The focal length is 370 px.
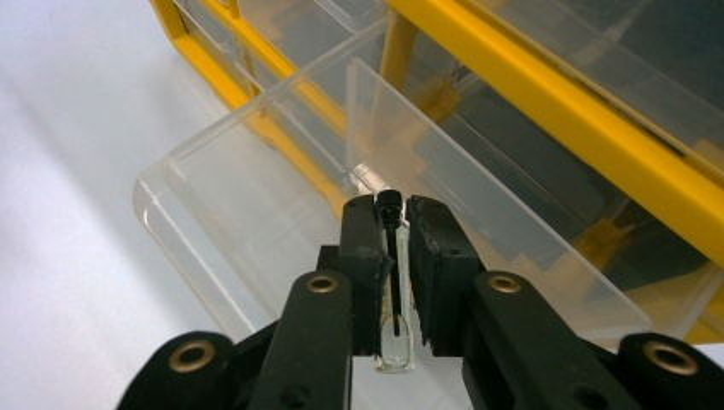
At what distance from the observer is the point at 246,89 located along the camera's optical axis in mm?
301

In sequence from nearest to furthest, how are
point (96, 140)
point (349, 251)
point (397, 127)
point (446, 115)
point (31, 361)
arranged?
point (349, 251) → point (397, 127) → point (446, 115) → point (31, 361) → point (96, 140)

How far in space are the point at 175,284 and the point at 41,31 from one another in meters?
0.307

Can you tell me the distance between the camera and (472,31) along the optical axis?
103 mm

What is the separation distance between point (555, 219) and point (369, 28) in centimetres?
14.3

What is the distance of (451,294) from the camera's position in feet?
0.245

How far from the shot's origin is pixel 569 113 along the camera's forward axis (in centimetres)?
9.5

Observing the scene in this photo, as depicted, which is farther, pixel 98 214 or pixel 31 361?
pixel 98 214

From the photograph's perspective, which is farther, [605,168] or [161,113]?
[161,113]

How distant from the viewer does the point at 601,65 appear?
0.089 m

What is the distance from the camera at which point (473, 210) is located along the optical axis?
0.412 ft

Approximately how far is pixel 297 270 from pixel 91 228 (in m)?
0.166

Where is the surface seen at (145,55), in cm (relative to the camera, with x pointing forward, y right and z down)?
(36.6, -21.4, -14.8)

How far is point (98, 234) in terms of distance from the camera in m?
0.287

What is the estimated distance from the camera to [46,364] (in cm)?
24.7

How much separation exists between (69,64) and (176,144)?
0.479 feet

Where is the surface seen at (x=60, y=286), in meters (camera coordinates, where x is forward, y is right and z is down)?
(0.269, -0.220, 0.060)
